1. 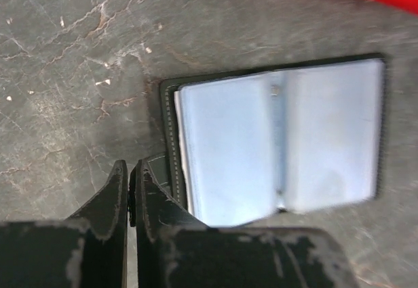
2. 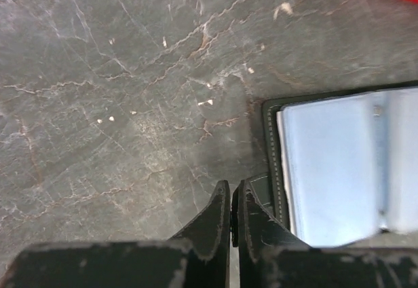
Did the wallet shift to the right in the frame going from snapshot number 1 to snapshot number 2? yes
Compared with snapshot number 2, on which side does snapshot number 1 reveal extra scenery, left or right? right
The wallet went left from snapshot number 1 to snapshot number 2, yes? no
